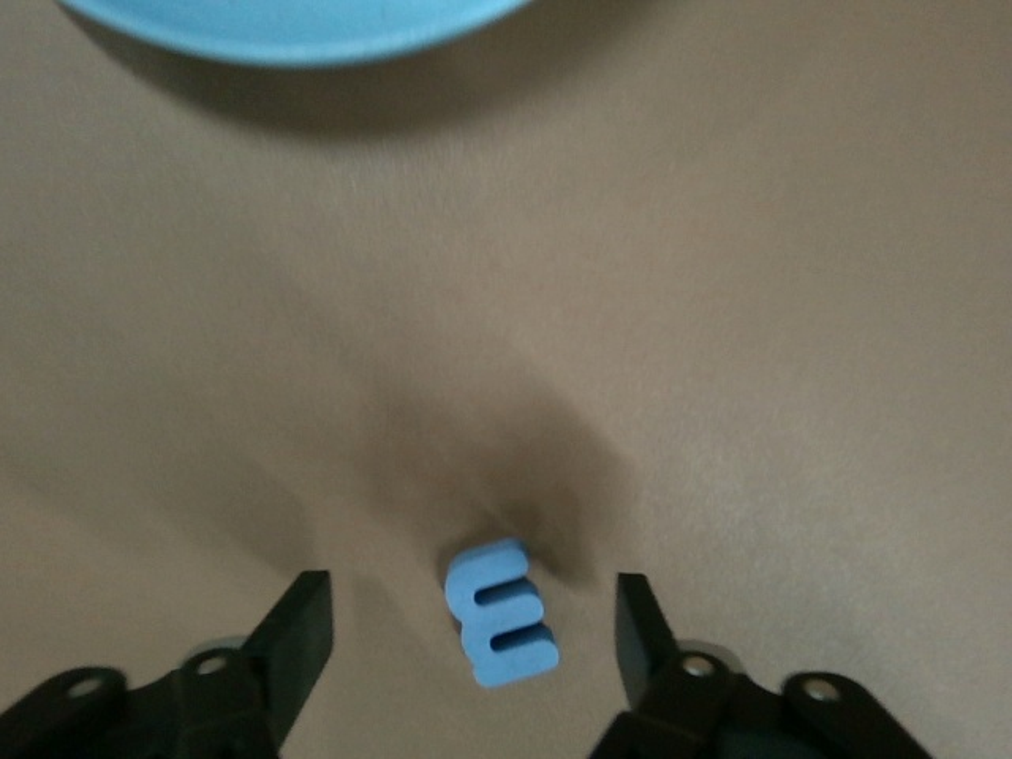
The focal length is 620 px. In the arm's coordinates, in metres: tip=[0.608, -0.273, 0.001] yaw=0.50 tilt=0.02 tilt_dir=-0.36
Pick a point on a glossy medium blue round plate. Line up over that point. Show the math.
Glossy medium blue round plate: at (258, 32)
Going straight down, the gripper lands at: (472, 618)
Offset right in the picture ≈ -0.041 m
Offset up in the picture ≈ 0.142 m
Picture right, in the arm's axes = (cos(yaw), sin(yaw)) = (cos(0.50), sin(0.50)) = (0.878, 0.479)
Picture up, in the arm's axes = (-sin(yaw), cos(yaw)) = (-0.479, 0.878)
Move = offset right · picture right + offset up · picture up = -0.041 · (0.878, 0.479) + 0.142 · (-0.479, 0.878) = (-0.104, 0.105) m
Goal = tip + move = (0.608, -0.273) + (-0.104, 0.105) = (0.504, -0.168) m
Length of the move = √((-0.104)² + 0.105²) = 0.148 m
Already lined up (within 0.02 m)? 0.148 ≥ 0.02, so no
